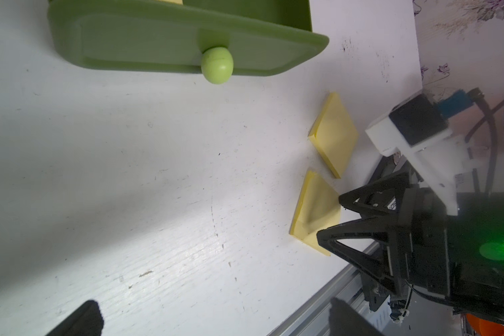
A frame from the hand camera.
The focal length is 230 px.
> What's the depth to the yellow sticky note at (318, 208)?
280 mm
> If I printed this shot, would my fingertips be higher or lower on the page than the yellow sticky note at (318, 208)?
lower
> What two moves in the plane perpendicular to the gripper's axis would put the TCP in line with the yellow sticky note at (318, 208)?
122 mm right, 63 mm down
